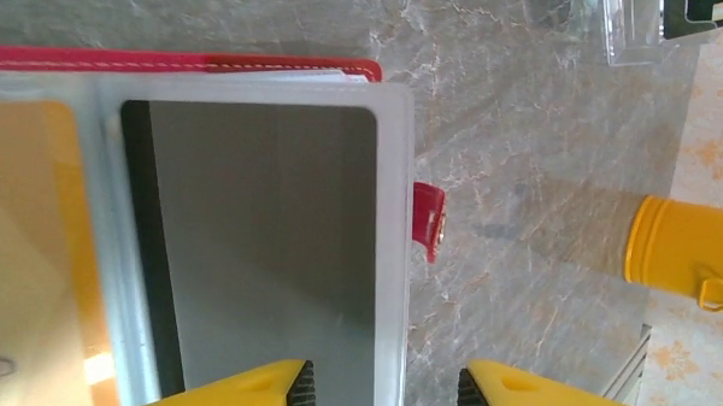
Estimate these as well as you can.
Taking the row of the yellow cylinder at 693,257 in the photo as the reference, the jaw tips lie below it.
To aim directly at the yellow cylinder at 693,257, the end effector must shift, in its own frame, down.
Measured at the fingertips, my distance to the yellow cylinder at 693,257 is 17.0 in.
